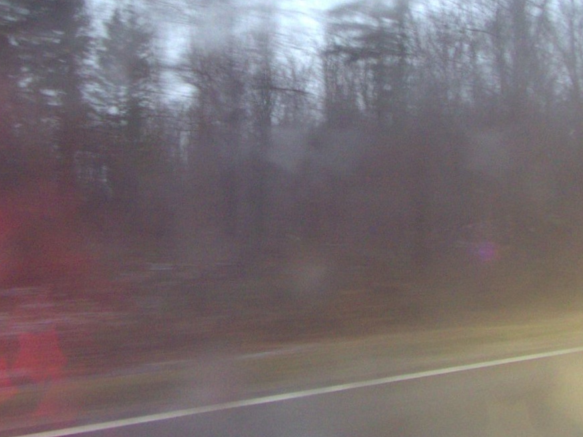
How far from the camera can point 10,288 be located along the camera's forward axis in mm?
2449

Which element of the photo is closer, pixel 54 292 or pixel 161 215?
pixel 54 292

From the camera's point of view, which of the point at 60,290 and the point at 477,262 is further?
the point at 477,262

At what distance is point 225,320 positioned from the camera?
37.9ft

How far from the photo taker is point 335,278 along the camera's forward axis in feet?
43.9

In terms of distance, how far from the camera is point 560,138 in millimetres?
22316

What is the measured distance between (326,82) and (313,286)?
1376 cm

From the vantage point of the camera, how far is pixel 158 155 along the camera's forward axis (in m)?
22.1

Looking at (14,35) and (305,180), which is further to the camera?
(305,180)

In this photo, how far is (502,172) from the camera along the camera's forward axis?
19.6 metres

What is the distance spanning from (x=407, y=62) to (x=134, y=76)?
1021 cm

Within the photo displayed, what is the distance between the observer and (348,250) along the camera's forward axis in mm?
16042

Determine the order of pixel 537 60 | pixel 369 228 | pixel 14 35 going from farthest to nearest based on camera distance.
pixel 537 60 → pixel 369 228 → pixel 14 35

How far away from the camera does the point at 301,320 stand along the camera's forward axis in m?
12.6

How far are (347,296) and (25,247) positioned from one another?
10.8m

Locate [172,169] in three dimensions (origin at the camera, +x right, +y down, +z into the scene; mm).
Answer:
(-3555, -1399, 19175)

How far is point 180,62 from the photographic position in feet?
55.1

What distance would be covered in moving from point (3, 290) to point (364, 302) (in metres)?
11.3

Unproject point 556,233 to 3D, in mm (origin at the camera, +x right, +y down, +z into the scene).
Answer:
(7600, 406, 19845)

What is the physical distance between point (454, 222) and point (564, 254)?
137 inches

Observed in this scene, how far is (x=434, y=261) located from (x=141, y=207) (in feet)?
28.4

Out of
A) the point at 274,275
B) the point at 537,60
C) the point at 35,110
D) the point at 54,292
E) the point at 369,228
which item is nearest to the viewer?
the point at 54,292

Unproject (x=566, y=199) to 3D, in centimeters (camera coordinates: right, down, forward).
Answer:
(758, -51, 1902)
